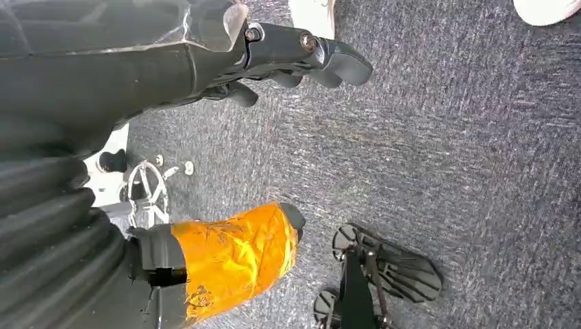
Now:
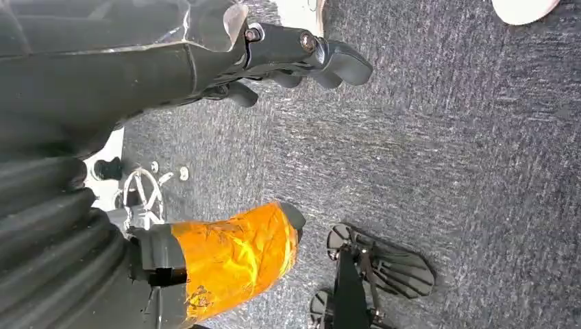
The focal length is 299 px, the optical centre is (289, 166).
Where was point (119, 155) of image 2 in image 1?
[124, 148]
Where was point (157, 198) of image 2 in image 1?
[161, 192]
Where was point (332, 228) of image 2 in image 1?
[338, 228]
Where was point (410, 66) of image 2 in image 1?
[424, 65]
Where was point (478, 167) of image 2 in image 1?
[491, 172]
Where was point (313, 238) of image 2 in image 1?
[318, 237]
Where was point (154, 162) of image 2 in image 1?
[159, 156]
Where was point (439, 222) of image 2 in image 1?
[448, 226]
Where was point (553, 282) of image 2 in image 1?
[566, 293]
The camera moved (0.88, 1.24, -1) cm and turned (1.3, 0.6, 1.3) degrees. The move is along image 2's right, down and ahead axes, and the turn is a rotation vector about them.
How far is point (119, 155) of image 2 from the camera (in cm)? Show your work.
Match in image 1: (124, 148)
Lens distortion: small
Without the rotation = (124, 148) rotated by (-1.3, -0.6, -1.3) degrees = (120, 159)
Disparity in y = 159 - 155 = 4 px, too small to triangulate
Depth ≈ 128.2 cm
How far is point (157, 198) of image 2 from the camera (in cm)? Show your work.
Match in image 1: (161, 192)
Lens distortion: small
Without the rotation = (161, 192) rotated by (-1.3, -0.6, -1.3) degrees = (158, 202)
Disparity in y = 202 - 198 = 4 px, too small to triangulate
Depth ≈ 107.1 cm
